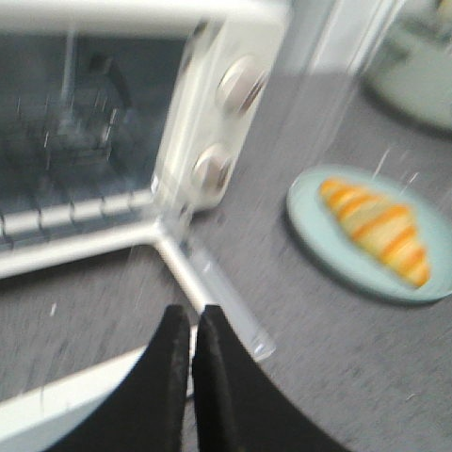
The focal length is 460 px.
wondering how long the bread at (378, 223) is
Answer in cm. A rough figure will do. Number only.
14
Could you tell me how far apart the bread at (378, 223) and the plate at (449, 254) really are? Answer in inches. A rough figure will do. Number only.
4
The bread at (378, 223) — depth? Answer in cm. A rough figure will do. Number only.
48
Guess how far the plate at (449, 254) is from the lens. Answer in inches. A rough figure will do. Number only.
20
